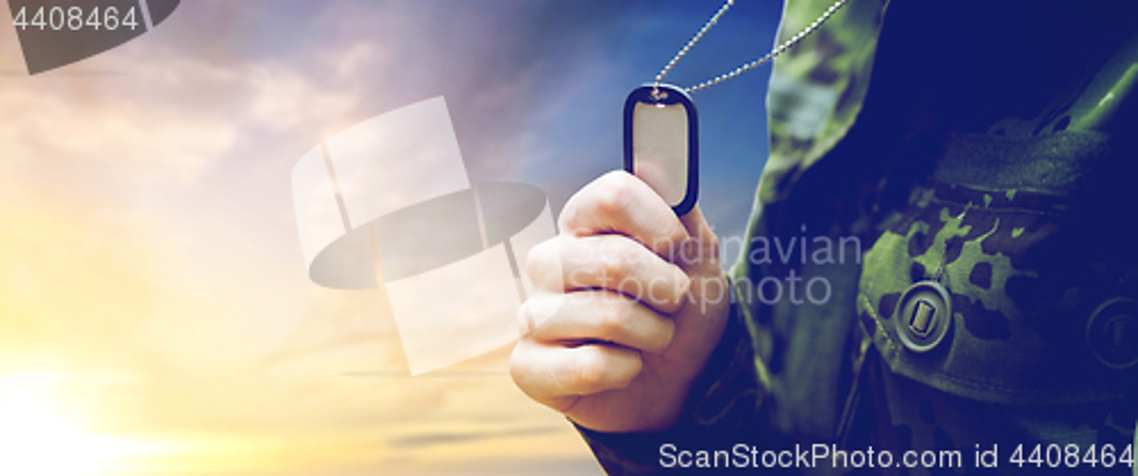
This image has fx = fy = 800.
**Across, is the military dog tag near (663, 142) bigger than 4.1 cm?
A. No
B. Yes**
A

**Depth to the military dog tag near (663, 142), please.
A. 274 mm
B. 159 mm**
A

